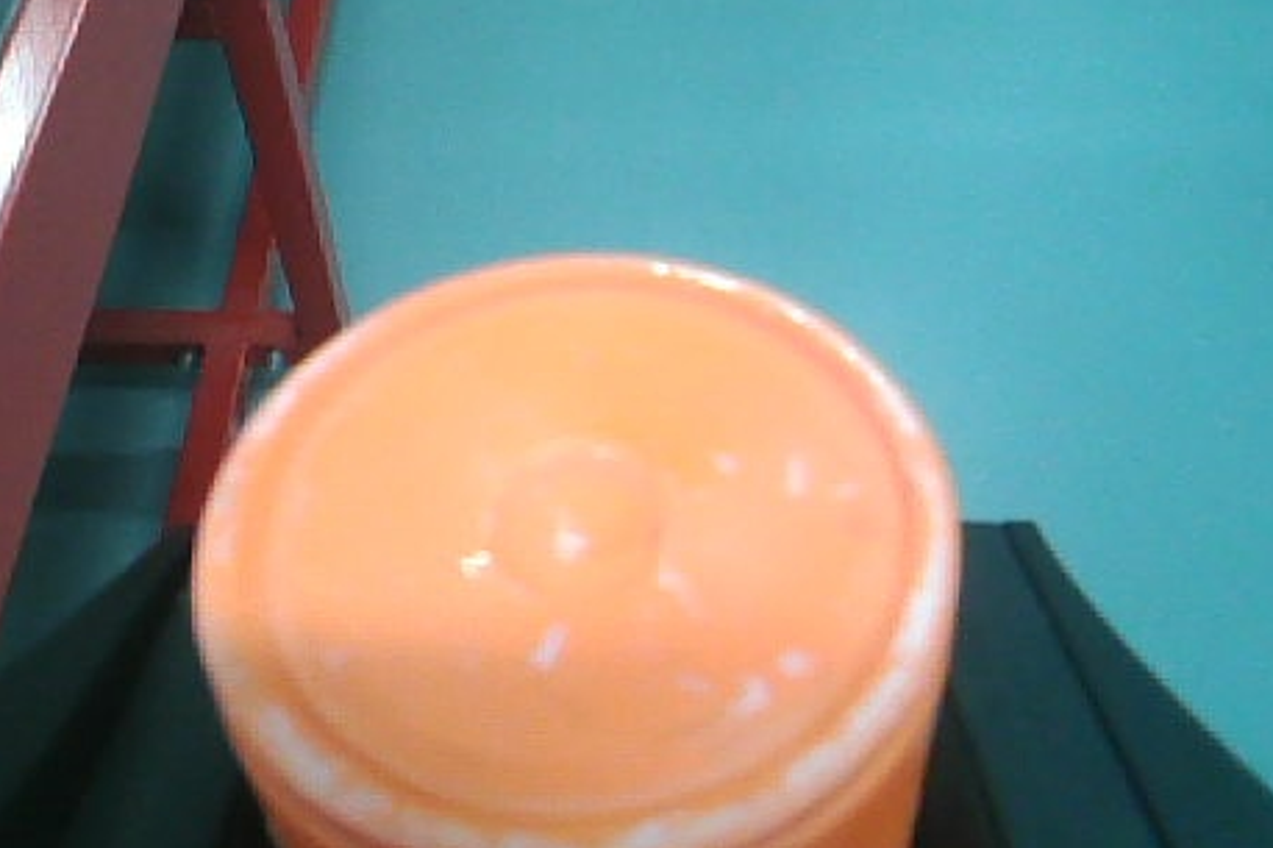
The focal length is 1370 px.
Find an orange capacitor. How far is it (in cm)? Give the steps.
Position in the image: (573, 549)
Endpoints: (193, 603), (957, 603)
Size in the image = 957 - 193 = 764 px
Actual size ≈ 5.2 cm
Depth = focal length × actual size / size in the image = 1370 × 5.2 / 764 = 9.3 cm
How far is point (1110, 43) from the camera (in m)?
1.741
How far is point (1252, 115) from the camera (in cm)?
165.0
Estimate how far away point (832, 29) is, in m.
1.770
